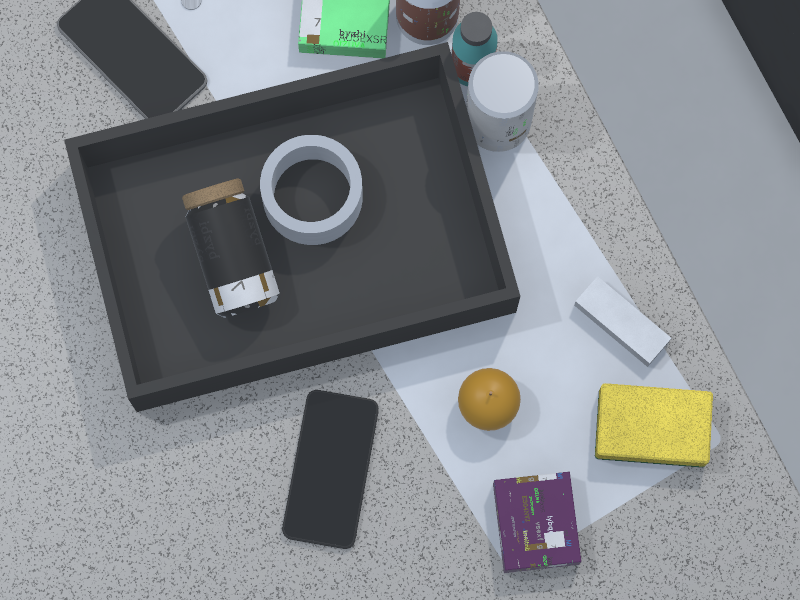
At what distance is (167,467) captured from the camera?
220.7cm

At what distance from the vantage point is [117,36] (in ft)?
7.513

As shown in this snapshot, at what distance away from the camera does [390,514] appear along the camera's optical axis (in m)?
2.198

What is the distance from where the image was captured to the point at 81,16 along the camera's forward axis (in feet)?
7.528

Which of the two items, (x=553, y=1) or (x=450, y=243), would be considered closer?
(x=450, y=243)

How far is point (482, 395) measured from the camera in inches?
85.35

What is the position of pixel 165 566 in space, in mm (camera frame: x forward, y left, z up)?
(2187, 223, -253)

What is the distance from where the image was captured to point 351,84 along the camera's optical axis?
2.233m

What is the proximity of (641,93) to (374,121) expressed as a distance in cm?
78.1

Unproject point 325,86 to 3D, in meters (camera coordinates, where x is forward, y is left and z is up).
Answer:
(2.218, 0.072, 0.206)

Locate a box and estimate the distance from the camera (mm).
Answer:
[536,522], 2168 mm

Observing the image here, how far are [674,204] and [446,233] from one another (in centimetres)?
75.8

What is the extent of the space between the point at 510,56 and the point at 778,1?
0.722 metres

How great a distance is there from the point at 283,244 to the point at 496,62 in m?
0.279

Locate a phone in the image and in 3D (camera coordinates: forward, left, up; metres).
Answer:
[133,55], at (2.286, 0.265, 0.243)

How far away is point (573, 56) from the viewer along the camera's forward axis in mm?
2986

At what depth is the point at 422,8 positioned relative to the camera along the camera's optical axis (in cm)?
219.3

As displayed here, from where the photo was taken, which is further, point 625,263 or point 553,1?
point 553,1
